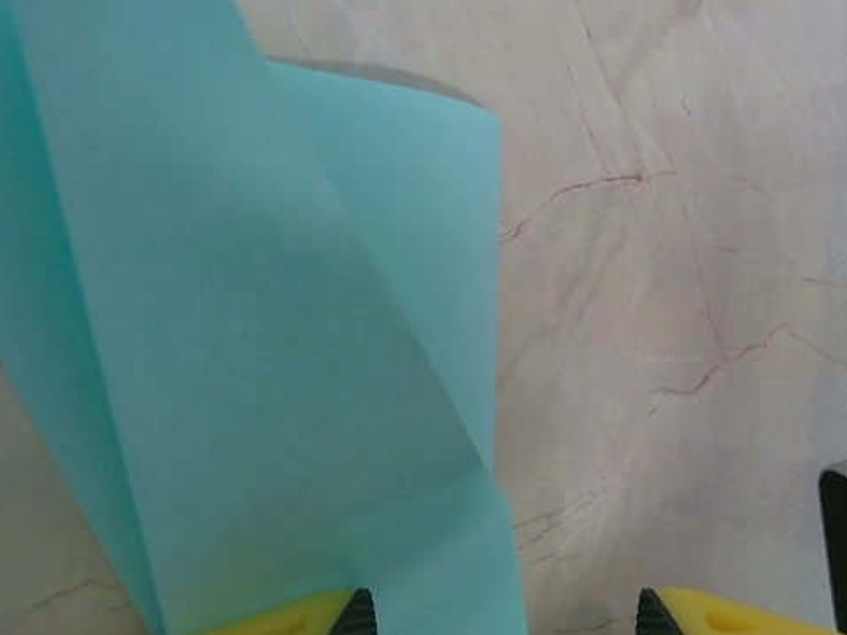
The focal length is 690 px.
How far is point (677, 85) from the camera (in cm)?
14.2
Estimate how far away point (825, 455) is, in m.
0.230
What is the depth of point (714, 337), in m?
0.165
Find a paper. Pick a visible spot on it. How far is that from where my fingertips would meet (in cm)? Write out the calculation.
Where the fingertips would meet: pixel (504, 624), depth: about 9.3 cm
Paper: pixel (265, 423), depth: about 7.9 cm
Ahead = object depth - fingertip depth = 7.9 - 9.3 = -1.4 cm
Right of the fingertips: about -2.7 cm
Down from the fingertips: about -2.8 cm
Distance = sqrt(ahead^2 + right^2 + down^2) = sqrt((-1.4)^2 + (-2.7)^2 + (-2.8)^2) = 4.1 cm
